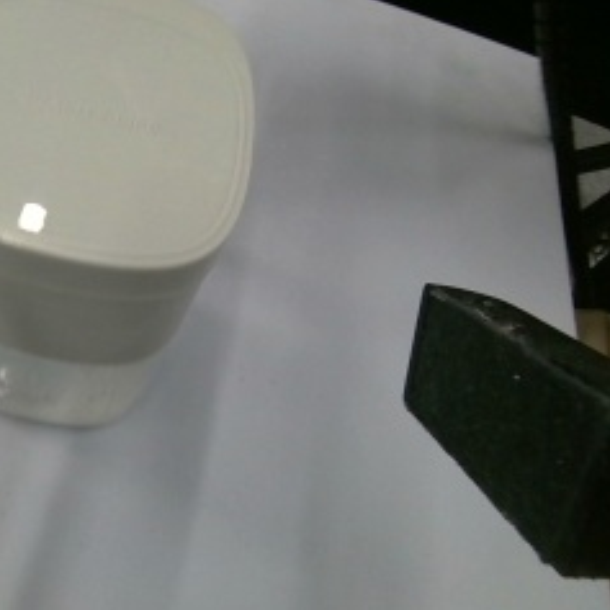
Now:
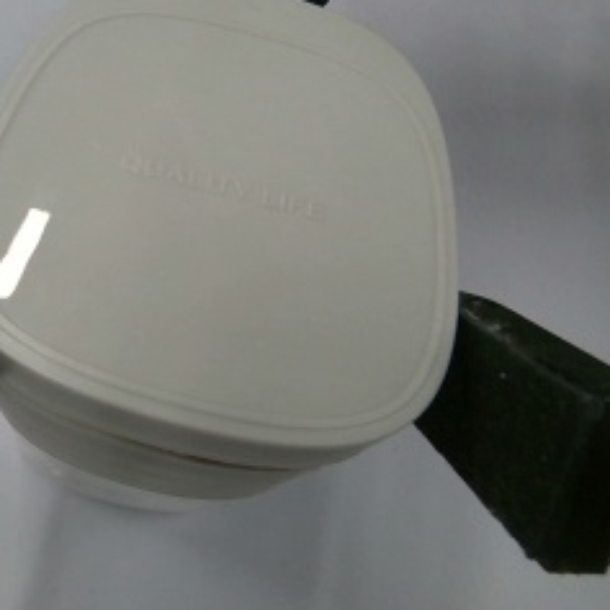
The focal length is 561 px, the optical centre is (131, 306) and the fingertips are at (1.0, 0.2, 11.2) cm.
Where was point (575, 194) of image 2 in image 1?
[418, 189]
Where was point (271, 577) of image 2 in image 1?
[173, 483]
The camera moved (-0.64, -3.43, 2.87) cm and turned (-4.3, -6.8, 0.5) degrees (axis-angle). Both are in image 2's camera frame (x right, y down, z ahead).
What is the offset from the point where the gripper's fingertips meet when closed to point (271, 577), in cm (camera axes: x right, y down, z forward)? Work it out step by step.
Match in image 1: (173, 483)
Lens distortion: small
With the camera's turn undone = (173, 483) rotated by (4.3, 6.8, -0.5) degrees = (241, 439)
Shift in y = 439 - 577 = -138 px
Pixels from centre = 439 - 306 = 133 px
Depth = (focal length * move down - pixels from centre * move ahead) / shift = (561 * (-3.43) - 133 * 2.87) / (-138) = (-1924.23 - 381.71) / (-138) = -2305.94 / (-138) = 16.7 cm
Right of the camera = (x - centre x) * depth / focal length = (271 - 131) * 16.7 / 561 = 4.2 cm
Down from the camera = (y - centre y) * depth / focal length = (577 - 306) * 16.7 / 561 = 8.1 cm
Offset = (right, down, depth) - fingertips = (4.2, 8.1, 16.7) - (1.0, 0.2, 11.2) = (3.2, 7.9, 5.5) cm
Between the fingers? no
